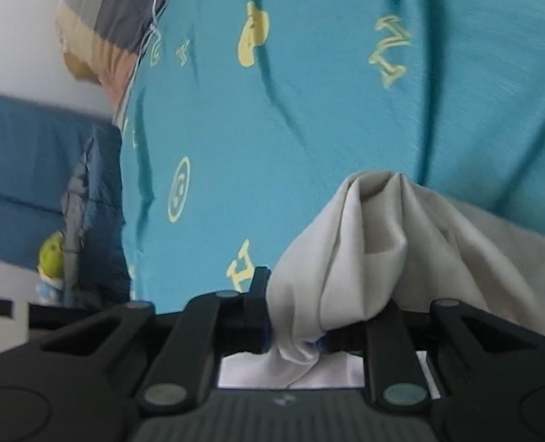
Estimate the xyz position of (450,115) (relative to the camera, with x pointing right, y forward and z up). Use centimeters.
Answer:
(8.8, 18.6, 5.1)

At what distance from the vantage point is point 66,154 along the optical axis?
122.7 centimetres

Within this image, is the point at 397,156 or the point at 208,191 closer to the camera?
the point at 397,156

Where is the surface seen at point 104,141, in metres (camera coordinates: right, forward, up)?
(-0.492, 1.113, 0.223)

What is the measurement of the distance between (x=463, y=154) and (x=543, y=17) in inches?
3.30

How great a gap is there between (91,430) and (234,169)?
322mm

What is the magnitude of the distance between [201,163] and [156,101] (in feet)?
0.825

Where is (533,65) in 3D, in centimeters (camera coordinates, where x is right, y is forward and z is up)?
(12.1, 15.2, 6.9)

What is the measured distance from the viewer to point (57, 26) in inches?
34.96

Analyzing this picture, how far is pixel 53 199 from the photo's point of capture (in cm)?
128.6

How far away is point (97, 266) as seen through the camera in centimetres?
106.1

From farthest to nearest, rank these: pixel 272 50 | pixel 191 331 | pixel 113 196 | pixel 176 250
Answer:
1. pixel 113 196
2. pixel 176 250
3. pixel 272 50
4. pixel 191 331

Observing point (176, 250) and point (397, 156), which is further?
point (176, 250)

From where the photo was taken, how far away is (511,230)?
0.417 feet

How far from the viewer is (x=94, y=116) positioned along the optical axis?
1.248 m

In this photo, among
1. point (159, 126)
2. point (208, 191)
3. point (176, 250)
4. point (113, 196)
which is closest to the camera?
point (208, 191)

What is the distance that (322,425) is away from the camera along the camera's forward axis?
0.053 metres

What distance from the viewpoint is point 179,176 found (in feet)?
1.573

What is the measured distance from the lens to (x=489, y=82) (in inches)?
6.73

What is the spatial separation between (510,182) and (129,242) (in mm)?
557

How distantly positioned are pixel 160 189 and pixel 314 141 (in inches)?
12.53

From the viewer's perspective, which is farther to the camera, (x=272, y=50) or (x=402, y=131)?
(x=272, y=50)
